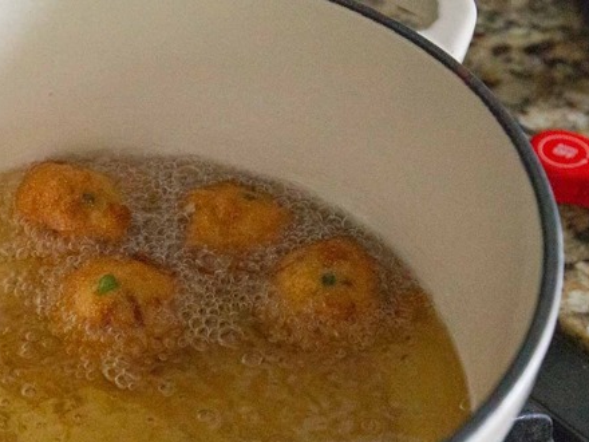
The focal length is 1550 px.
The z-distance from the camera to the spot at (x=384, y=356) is 49.3 centimeters.
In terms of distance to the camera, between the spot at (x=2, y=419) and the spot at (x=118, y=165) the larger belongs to the spot at (x=118, y=165).
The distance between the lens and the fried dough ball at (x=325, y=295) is 49.2 centimeters.
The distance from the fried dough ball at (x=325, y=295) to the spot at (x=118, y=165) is 11.1 centimeters.
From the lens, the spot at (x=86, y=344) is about 49.1 centimeters away.
